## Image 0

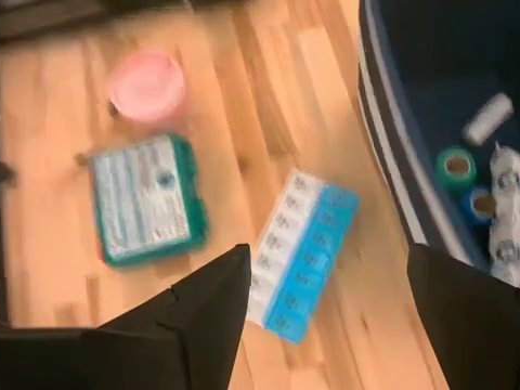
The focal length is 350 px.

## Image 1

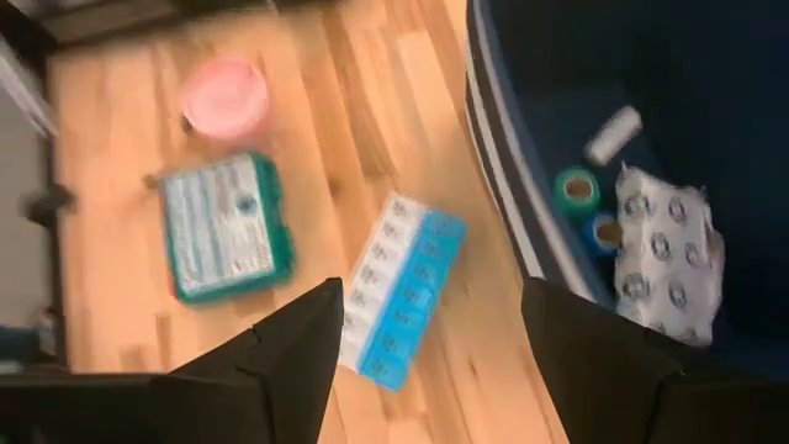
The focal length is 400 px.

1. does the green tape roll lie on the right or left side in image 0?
Right.
